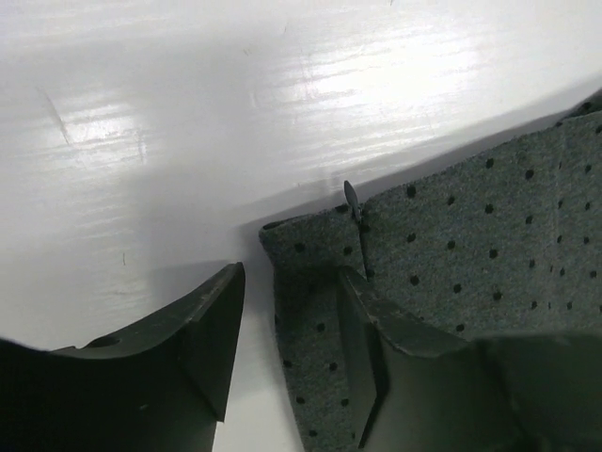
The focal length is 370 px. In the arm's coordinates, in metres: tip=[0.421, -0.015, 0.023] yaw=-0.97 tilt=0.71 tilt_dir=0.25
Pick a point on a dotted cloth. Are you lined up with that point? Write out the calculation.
Dotted cloth: at (483, 247)
Spot straight below the gripper: (290, 275)
Error right in the picture ≈ 0.087 m
Error up in the picture ≈ 0.006 m
Picture right, in the arm's axes = (cos(yaw), sin(yaw)) = (cos(-0.97), sin(-0.97)) = (0.565, -0.825)
Picture up, in the arm's axes = (-sin(yaw), cos(yaw)) = (0.825, 0.565)
Move = error right × picture right + error up × picture up = 0.087 × (0.565, -0.825) + 0.006 × (0.825, 0.565) = (0.054, -0.068) m
New position = tip + move = (0.421, -0.015) + (0.054, -0.068) = (0.475, -0.083) m
Distance to move = √(0.054² + (-0.068)²) = 0.087 m
Lined up (within 0.02 m)? 0.087 ≥ 0.02, so no
